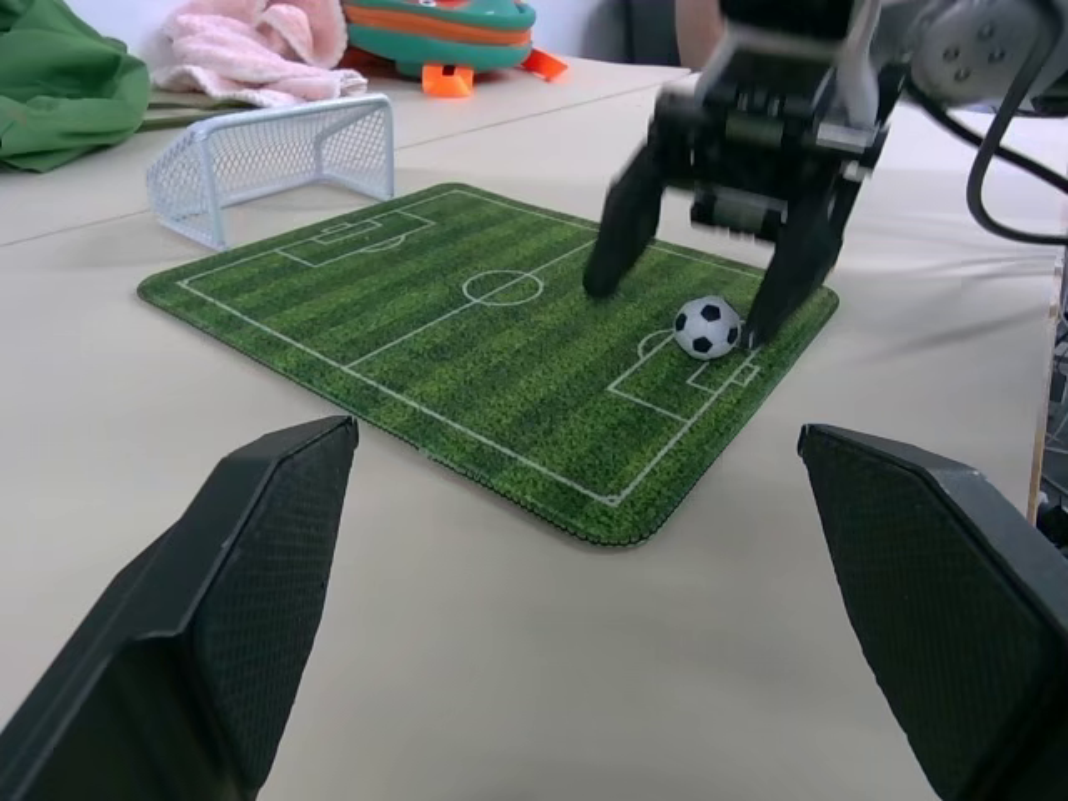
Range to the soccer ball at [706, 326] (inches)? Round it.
Somewhere near 9 inches.
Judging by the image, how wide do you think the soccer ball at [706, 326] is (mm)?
Just about 24 millimeters.
